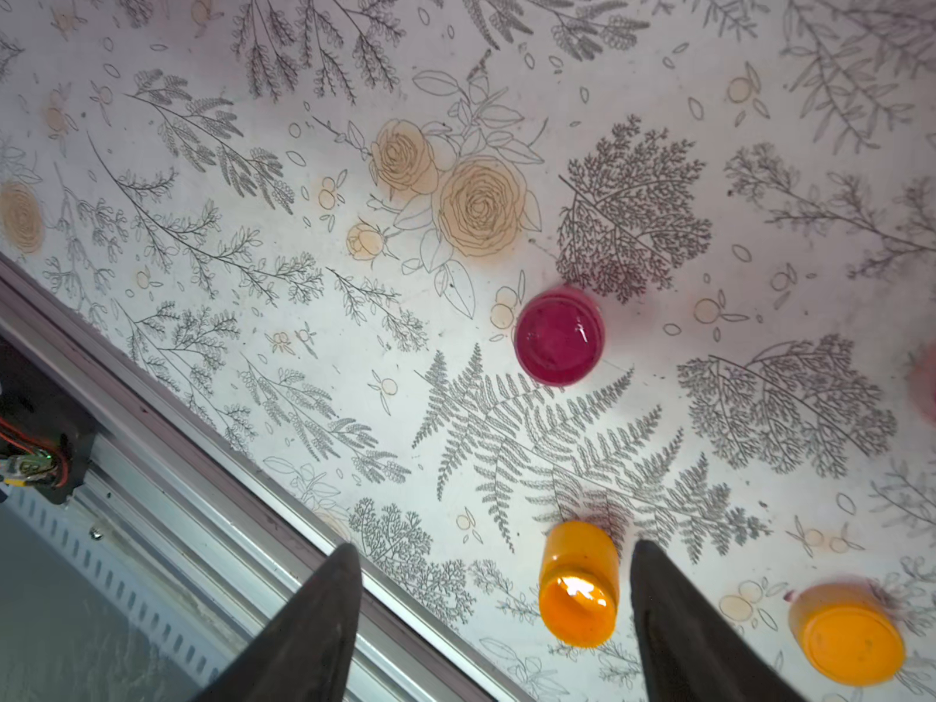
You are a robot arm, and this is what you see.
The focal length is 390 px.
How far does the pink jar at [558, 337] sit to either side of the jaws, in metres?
Roughly 0.021 m right.
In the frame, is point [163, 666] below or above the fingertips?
In the frame, point [163, 666] is below the fingertips.
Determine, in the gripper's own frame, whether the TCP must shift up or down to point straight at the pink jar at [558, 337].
To aim directly at the pink jar at [558, 337], the end effector must shift, in its own frame, up.
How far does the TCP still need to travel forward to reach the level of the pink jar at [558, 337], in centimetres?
Approx. 5.8 cm.
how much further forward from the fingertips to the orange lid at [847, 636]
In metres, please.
Something like 0.029 m.
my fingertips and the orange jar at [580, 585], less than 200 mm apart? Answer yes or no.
Yes
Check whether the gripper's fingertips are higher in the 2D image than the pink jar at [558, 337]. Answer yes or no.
No.
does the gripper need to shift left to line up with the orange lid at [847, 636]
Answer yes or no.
No
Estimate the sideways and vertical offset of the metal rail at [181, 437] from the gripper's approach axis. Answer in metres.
Move the gripper 0.176 m left and 0.054 m down.
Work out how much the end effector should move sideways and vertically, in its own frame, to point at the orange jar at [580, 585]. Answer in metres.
You'd move 0.033 m right and 0.059 m down.
